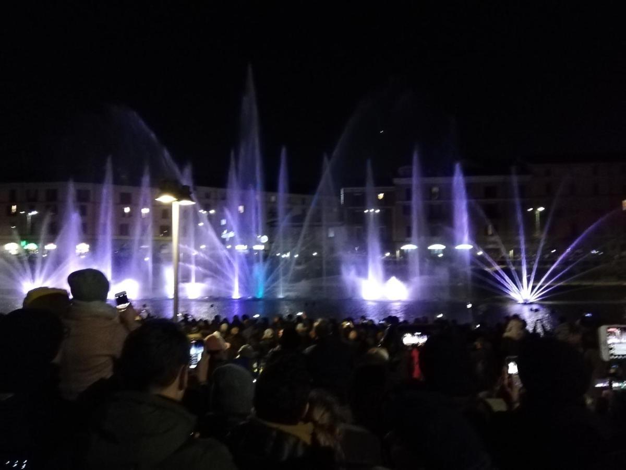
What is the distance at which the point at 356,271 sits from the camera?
45.6 meters

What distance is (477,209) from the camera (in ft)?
222

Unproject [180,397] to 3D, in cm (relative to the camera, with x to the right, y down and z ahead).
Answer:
(-54, 67, 269)

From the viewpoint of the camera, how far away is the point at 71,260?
5303 centimetres

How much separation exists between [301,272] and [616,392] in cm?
4048

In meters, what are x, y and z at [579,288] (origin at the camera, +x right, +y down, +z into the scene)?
(16.33, 3.24, 40.12)

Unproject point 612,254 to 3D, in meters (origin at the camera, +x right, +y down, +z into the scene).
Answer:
(24.91, 1.59, 54.59)

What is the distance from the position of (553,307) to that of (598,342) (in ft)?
78.7

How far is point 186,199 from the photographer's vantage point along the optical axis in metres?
9.87

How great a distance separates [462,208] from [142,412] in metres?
67.7

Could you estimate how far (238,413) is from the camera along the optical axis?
3.42 m

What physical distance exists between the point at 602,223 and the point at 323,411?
67.7 meters

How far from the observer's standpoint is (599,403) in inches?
194

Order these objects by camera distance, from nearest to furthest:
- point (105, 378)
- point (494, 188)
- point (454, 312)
point (105, 378), point (454, 312), point (494, 188)

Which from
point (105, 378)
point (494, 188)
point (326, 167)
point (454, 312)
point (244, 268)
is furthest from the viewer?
point (494, 188)

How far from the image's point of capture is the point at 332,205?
77.5 metres

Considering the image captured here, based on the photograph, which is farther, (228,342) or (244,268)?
(244,268)

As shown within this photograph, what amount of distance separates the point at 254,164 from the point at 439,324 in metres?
24.9

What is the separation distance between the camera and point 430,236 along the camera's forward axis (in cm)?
6638

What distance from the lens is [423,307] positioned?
103 ft

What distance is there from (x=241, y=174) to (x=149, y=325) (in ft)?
119

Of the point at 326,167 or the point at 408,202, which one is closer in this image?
the point at 326,167
